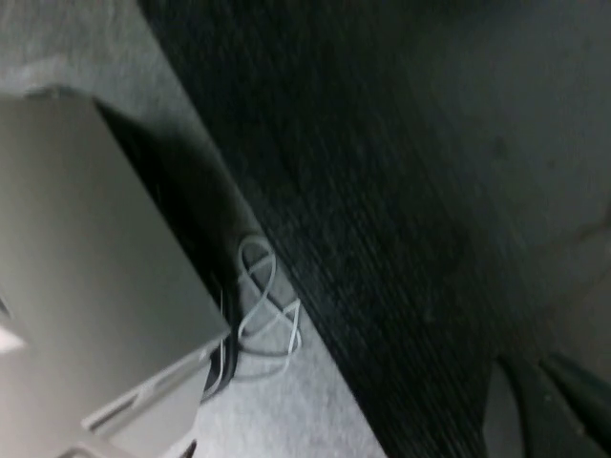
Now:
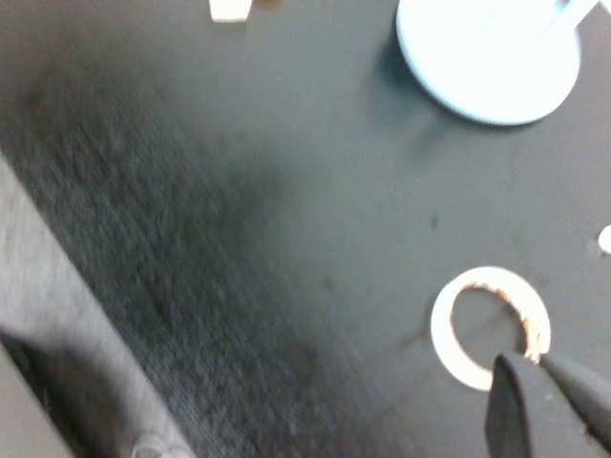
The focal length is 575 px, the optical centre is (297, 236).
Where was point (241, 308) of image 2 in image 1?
[382, 171]
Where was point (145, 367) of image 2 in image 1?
[266, 229]
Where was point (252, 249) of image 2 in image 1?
[406, 94]
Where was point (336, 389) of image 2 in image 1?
[486, 280]
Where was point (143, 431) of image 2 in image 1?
[251, 232]
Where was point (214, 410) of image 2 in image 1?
[340, 286]
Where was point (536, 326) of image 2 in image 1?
out of view
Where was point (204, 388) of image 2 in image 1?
[330, 261]
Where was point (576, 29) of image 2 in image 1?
out of view
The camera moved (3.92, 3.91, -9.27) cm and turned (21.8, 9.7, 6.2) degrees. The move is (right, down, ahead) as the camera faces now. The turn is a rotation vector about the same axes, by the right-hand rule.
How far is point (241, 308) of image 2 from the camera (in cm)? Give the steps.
Same point in image 1: (382, 171)
Lens distortion: small
Without the rotation = (382, 171) rotated by (-21.8, -9.7, -6.2) degrees = (289, 390)
Parallax in y = 390 - 308 = 82 px
Pixels from centre = 390 - 236 = 154 px
Depth = (focal length * move down - pixels from centre * move ahead) / parallax = (575 * 3.91 - 154 * (-9.27)) / 82 = (2248.25 - (-1427.58)) / 82 = 3675.83 / 82 = 44.8 cm
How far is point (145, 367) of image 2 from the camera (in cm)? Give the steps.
Same point in image 1: (266, 229)
Lens distortion: small
Without the rotation = (266, 229) rotated by (-21.8, -9.7, -6.2) degrees = (172, 470)
Parallax in y = 470 - 367 = 103 px
Pixels from centre = 470 - 236 = 234 px
Depth = (focal length * move down - pixels from centre * move ahead) / parallax = (575 * 3.91 - 234 * (-9.27)) / 103 = (2248.25 - (-2169.18)) / 103 = 4417.43 / 103 = 42.9 cm
